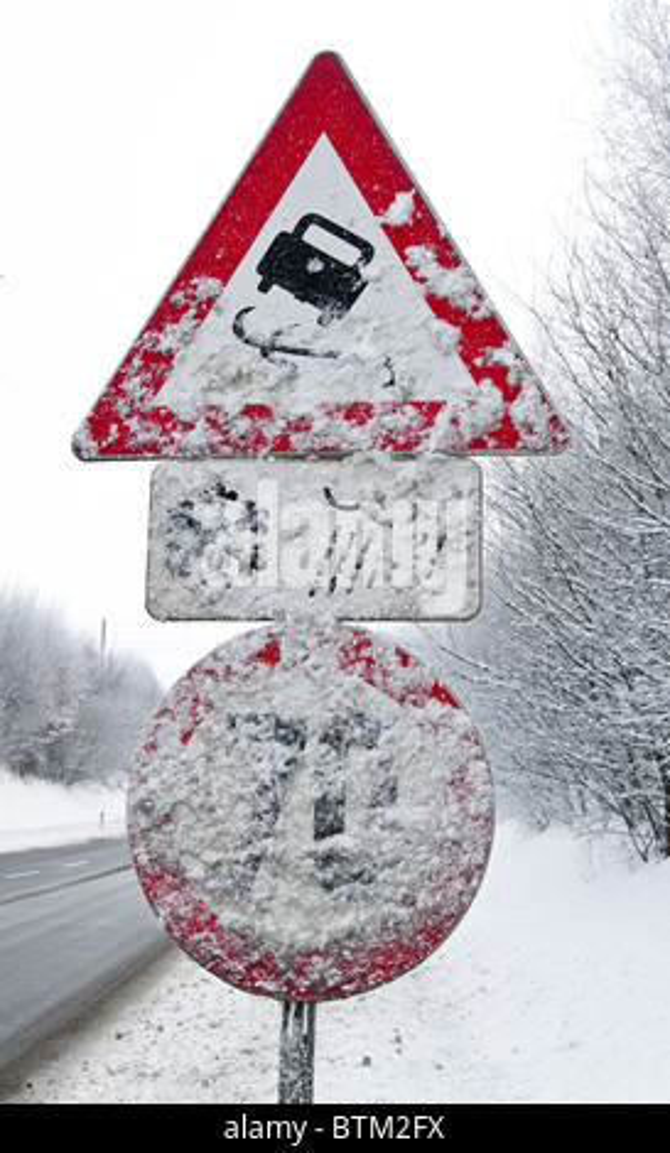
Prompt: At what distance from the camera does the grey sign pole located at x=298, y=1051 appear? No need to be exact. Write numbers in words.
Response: Two hundred three centimetres

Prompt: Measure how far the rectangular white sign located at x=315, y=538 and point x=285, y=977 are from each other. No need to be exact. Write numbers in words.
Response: Seventy-five centimetres

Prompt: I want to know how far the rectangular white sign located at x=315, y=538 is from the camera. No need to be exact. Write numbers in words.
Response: Two hundred sixteen centimetres

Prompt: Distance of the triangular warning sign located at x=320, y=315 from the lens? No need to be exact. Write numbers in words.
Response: Two hundred twenty-eight centimetres

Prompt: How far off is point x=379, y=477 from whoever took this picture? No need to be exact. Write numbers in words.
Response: Two hundred nineteen centimetres

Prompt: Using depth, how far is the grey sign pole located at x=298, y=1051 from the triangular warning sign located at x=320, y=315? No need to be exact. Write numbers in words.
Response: One hundred thirty-two centimetres

